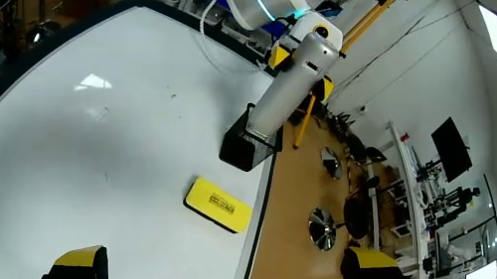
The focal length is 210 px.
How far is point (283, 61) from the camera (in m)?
0.238
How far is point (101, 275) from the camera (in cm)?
6.8
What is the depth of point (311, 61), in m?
0.215
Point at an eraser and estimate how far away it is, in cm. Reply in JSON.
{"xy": [219, 204], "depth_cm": 33.8}
